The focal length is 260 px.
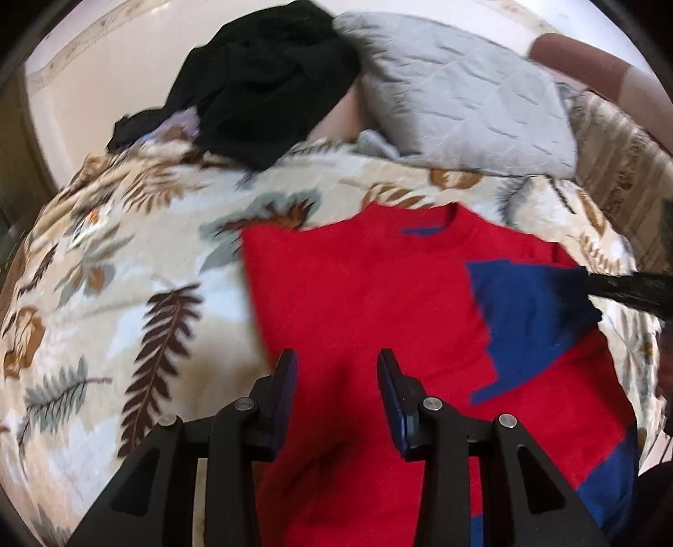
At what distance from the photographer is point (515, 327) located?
182 mm

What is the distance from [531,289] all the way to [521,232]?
0.146 m

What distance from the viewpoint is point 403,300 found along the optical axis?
0.192 metres

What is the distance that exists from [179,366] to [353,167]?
0.339 metres

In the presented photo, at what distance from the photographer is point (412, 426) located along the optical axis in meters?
0.068

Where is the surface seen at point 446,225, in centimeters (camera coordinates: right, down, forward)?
(13.0, -7.5, 27.8)

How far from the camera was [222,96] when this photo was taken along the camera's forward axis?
1.089 ft

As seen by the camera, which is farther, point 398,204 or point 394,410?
point 398,204

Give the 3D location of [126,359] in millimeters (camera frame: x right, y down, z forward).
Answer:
(-185, 62, 167)

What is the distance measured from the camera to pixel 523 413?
0.148m

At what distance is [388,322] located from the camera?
0.588 ft

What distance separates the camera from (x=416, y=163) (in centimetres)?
34.9

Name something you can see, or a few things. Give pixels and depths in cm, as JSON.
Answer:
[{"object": "red sweater", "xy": [357, 303], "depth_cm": 18.6}, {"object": "leaf-print blanket", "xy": [126, 295], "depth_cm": 20.5}]

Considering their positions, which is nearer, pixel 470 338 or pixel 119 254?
pixel 470 338

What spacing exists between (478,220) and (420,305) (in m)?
0.169

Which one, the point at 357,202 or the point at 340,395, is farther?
the point at 357,202

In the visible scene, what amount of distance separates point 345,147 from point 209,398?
43.6cm

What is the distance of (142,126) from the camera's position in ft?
1.462
